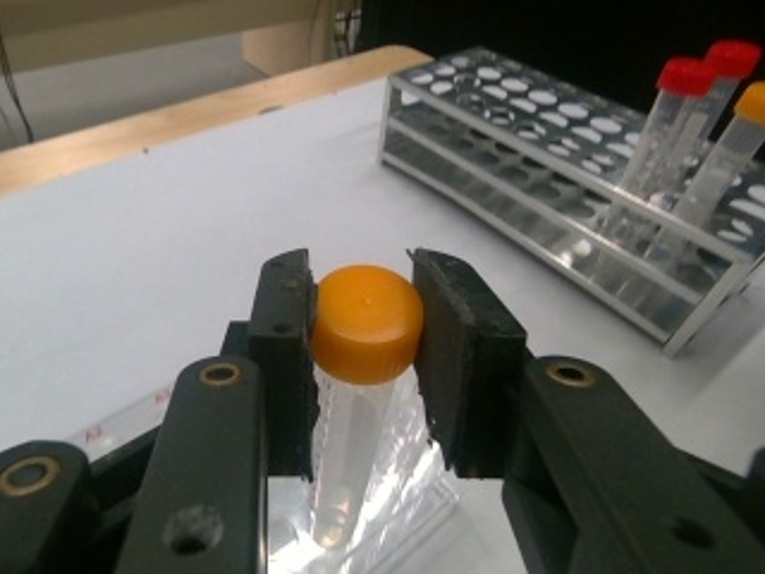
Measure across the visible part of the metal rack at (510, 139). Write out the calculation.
Real size ~ 24.1 cm
Edges: (435, 63), (749, 276)
Size in pixels = sqrt((749 - 435)**2 + (276 - 63)**2) = 379 px
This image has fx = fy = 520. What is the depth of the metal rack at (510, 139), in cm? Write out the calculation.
Distance from the camera = focal length * real size / size in pixels = 520 * 24.1 / 379 = 33.1 cm
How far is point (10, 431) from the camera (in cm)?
23.8
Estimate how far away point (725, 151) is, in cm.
25.4
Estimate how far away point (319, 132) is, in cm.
45.1
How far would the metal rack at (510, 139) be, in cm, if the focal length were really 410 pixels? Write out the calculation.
Distance from the camera = focal length * real size / size in pixels = 410 * 24.1 / 379 = 26.1 cm
